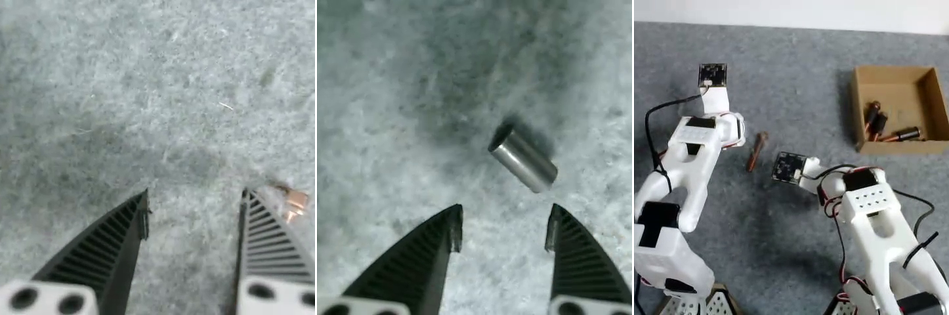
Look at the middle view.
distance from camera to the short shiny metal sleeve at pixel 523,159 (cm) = 15.3
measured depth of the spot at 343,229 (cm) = 15.3
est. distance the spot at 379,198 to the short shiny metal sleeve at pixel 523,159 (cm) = 7.6
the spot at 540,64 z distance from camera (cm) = 14.4
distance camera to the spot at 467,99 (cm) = 14.4
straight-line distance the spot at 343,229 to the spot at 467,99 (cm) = 9.0
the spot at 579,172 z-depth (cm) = 16.2
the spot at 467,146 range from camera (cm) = 15.0
